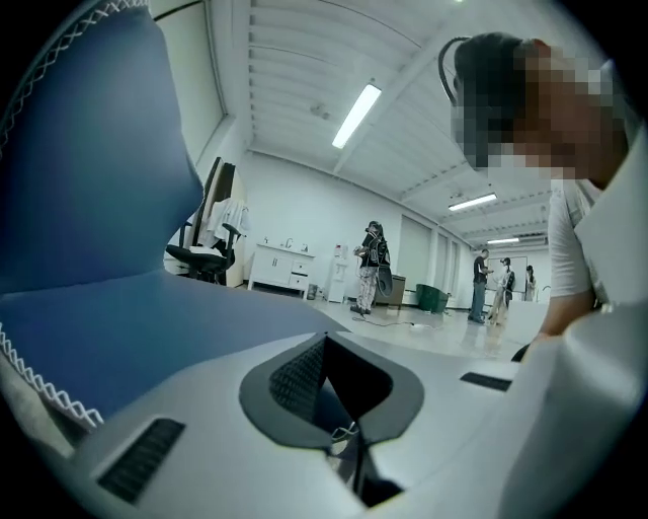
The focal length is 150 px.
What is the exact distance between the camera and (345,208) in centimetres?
348.9

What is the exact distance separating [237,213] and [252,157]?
2.227 m

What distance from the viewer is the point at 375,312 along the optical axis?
267.5cm

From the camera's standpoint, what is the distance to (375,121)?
5.700 ft

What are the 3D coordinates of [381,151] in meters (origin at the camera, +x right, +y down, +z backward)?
(1.101, -2.110, -2.535)

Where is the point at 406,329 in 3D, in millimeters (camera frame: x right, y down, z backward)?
(1090, 952, -1796)

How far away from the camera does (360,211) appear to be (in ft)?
11.872

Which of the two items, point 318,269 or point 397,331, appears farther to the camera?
point 318,269

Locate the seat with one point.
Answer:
[153,336]

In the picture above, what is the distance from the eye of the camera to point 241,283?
2.666m

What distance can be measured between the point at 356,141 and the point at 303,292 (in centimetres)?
288.5

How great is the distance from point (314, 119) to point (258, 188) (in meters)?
1.735

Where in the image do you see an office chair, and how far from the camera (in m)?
(204, 260), 1.046 m

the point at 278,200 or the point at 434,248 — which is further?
the point at 434,248

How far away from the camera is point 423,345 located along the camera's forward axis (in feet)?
4.319

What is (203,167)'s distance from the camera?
5.321 feet

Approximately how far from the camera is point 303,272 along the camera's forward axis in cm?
268.0

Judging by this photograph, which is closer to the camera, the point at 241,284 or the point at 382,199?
the point at 241,284

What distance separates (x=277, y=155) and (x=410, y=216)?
397.1 cm
